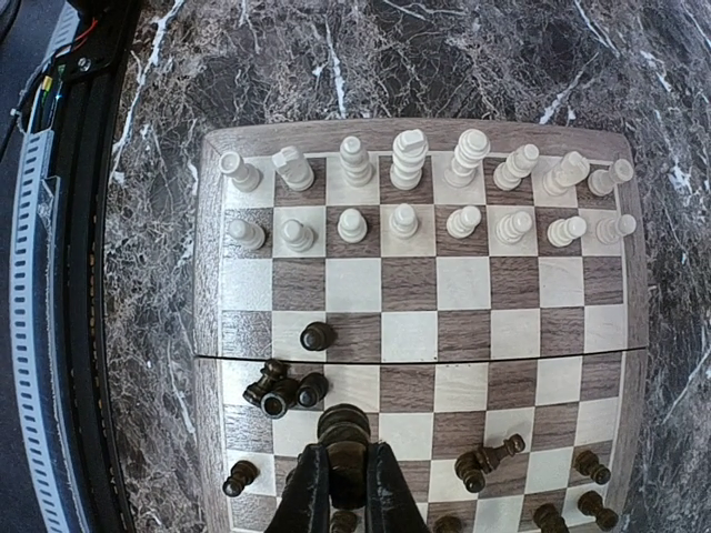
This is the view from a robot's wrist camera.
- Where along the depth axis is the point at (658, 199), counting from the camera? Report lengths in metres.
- roughly 0.219m
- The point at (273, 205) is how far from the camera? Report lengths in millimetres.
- roughly 217mm
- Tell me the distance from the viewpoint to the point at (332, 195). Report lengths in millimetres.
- roughly 215mm
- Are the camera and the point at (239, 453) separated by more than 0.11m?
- yes
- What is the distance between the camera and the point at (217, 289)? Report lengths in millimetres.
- roughly 216mm
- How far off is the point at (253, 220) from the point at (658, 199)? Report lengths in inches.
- roughly 11.5in
